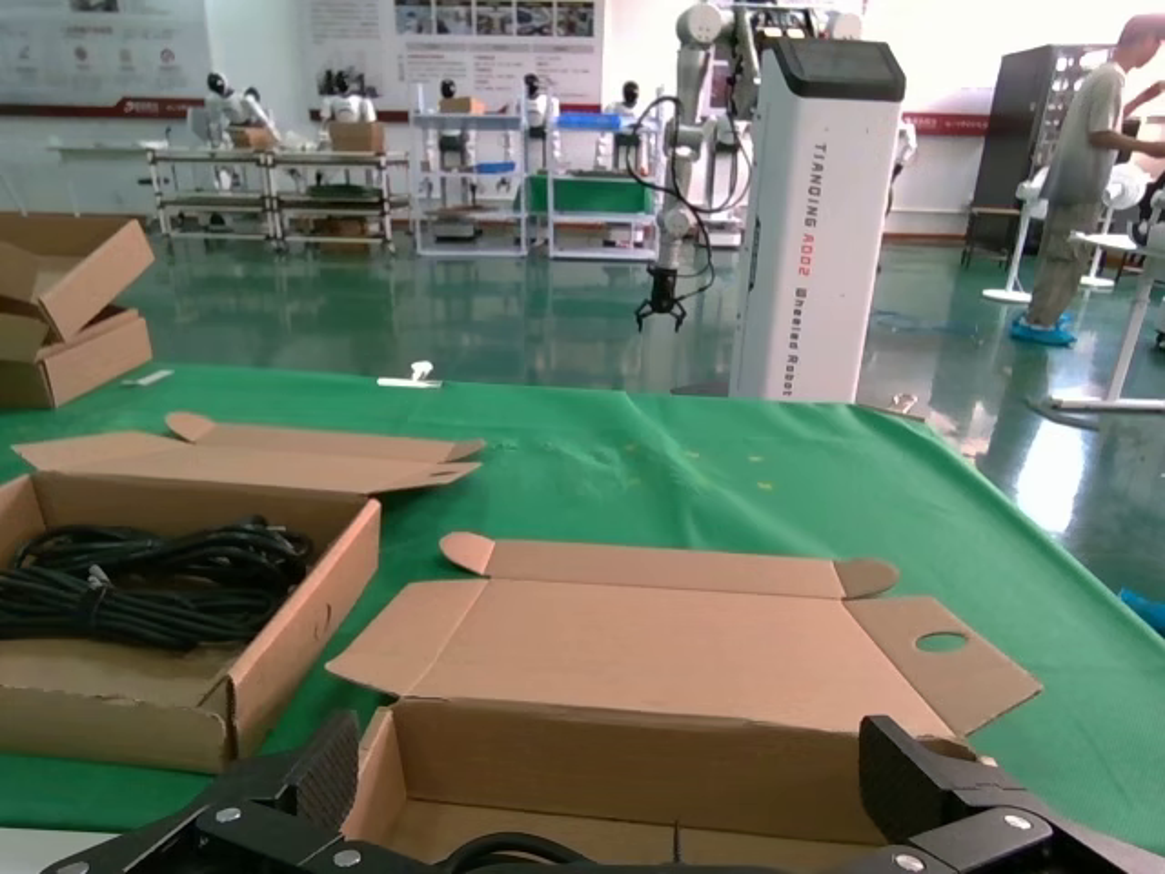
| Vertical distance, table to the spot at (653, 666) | 0.036 meters |
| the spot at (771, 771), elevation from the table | 0.037 meters |
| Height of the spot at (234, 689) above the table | 0.052 meters |
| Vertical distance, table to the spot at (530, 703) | 0.054 meters |
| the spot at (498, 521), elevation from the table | 0.000 meters |
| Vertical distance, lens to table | 0.277 meters |
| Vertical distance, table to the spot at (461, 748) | 0.033 meters |
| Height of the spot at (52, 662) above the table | 0.000 meters |
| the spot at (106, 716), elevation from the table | 0.040 meters |
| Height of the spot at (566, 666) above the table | 0.037 meters |
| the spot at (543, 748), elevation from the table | 0.037 meters |
